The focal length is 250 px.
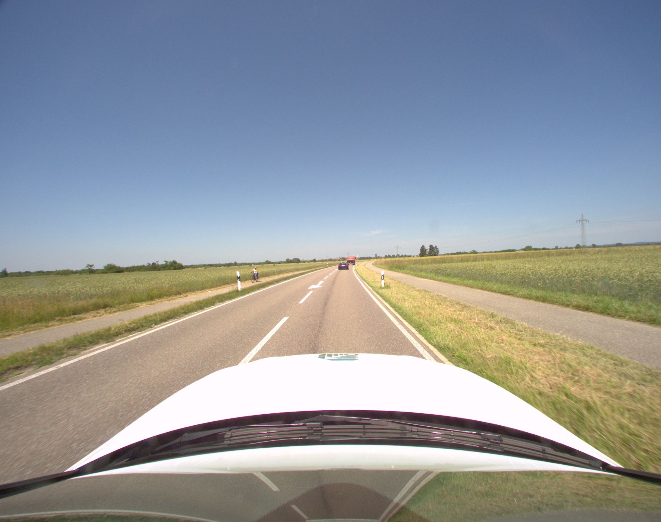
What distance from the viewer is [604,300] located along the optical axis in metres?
7.48

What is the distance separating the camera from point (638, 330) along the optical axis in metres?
5.23

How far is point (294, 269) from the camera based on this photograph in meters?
55.0

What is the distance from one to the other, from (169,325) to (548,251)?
168ft

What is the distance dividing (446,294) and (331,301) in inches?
219

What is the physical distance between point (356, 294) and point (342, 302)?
2.34 meters

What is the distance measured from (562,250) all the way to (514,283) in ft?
123

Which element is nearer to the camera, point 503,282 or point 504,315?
point 504,315

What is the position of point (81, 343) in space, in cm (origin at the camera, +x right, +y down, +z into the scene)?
(-483, 159, 471)

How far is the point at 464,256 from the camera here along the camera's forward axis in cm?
4089

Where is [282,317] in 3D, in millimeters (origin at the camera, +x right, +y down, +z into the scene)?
(-1412, 1548, 6700)

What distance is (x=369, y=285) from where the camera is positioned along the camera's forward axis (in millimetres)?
14940

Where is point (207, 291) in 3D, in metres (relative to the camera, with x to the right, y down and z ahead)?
(-9.83, 2.43, 19.02)

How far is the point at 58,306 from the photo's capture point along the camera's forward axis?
10200 mm

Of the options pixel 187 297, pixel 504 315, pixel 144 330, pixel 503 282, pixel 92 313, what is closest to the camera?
pixel 144 330

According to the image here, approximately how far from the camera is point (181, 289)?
1831 cm

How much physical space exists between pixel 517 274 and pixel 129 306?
68.1 feet

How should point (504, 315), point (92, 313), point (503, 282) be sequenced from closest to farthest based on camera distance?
point (504, 315), point (92, 313), point (503, 282)

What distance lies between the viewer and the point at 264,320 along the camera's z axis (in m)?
6.47

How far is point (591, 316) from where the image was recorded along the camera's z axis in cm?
652

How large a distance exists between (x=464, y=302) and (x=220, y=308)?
8629 mm

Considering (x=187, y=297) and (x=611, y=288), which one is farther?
(x=187, y=297)
